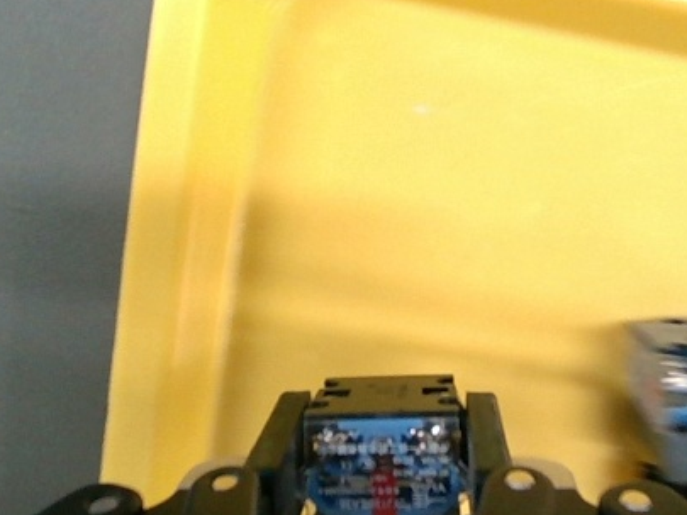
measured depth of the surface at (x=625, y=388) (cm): 21.6
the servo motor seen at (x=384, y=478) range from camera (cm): 14.3
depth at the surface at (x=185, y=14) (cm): 17.2
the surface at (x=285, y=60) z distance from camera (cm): 20.3
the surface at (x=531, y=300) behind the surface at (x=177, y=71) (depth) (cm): 3.5
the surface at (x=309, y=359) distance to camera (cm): 22.6
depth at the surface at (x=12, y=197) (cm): 22.8
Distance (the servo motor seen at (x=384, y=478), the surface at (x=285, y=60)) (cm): 12.7
